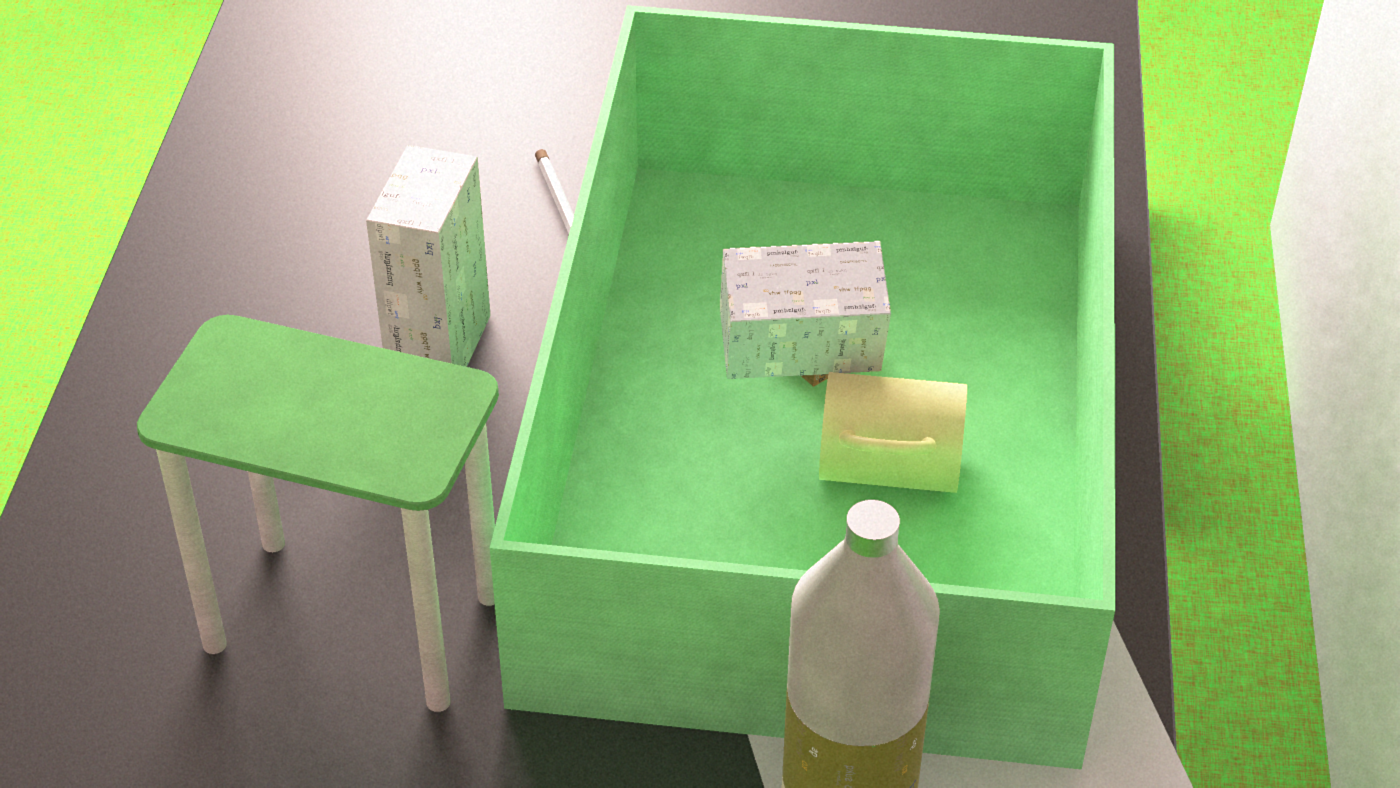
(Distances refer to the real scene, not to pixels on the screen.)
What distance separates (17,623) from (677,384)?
0.53 m

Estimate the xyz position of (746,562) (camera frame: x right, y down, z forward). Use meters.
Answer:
(0.034, 0.124, 1.682)

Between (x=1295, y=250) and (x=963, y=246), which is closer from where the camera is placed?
(x=963, y=246)

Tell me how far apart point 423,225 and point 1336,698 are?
144.8cm

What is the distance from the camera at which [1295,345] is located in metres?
3.10

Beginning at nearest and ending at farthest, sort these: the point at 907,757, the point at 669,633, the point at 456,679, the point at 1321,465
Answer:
1. the point at 907,757
2. the point at 669,633
3. the point at 456,679
4. the point at 1321,465

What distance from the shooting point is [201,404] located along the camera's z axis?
4.882 ft

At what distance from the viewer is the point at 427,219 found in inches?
66.94

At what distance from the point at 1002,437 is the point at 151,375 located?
677 mm

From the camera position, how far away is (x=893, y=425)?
1680 mm

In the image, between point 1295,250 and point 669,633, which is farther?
point 1295,250

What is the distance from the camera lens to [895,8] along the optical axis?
2.18 m

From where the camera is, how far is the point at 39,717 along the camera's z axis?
158.3cm

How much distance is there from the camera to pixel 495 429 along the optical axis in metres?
1.78

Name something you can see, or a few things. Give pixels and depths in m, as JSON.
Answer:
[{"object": "mug", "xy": [893, 432], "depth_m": 1.680}]

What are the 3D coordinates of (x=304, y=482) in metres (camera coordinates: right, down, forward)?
(-0.251, 0.056, 1.446)

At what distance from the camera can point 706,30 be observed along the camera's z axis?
1.89 meters

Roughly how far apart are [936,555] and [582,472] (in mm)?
277
